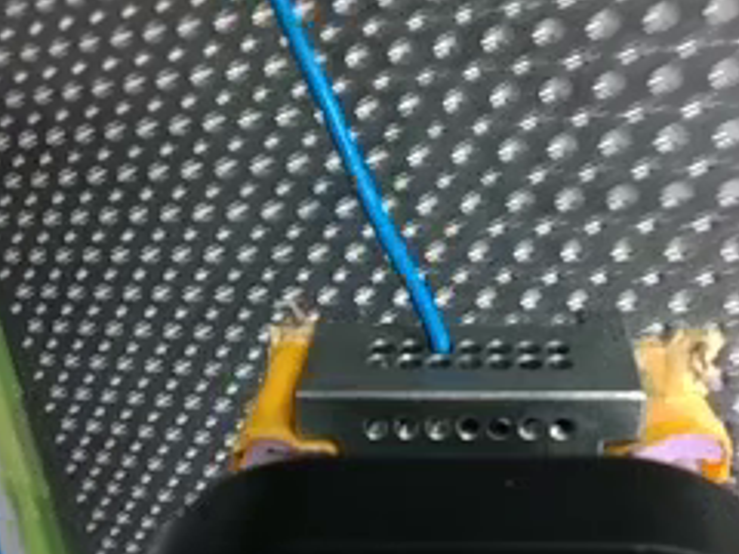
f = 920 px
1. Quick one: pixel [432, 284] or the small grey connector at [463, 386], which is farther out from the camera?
Pixel [432, 284] lies farther out.
